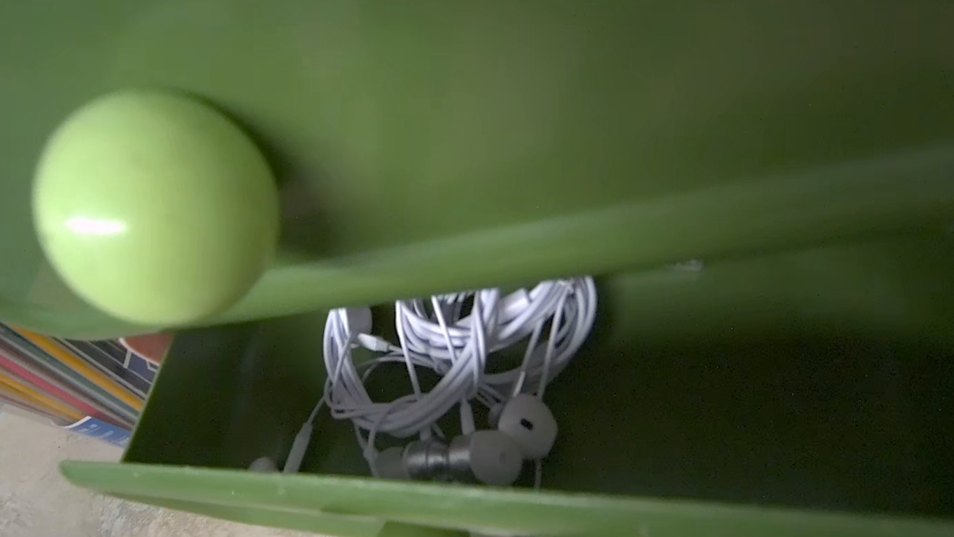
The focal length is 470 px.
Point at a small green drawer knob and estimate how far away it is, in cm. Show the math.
Pixel: (156, 194)
Edge pixels: (72, 289), (236, 125)
Span in the image = √((236 - 72)² + (289 - 125)²) = 232 px
True span ≈ 2.3 cm
Distance = focal length × true span / span in the image = 470 × 2.3 / 232 = 4.7 cm
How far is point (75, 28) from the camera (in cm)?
4.4
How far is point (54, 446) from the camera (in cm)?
39.8
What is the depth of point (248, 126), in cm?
5.2
